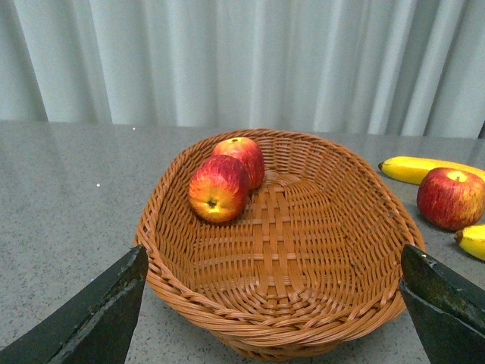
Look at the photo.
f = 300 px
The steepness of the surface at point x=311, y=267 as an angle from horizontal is 6°.
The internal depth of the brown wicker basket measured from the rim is 5.8 centimeters.
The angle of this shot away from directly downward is 61°.
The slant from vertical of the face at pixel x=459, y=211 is 6°.
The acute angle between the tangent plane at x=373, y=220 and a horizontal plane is 57°.
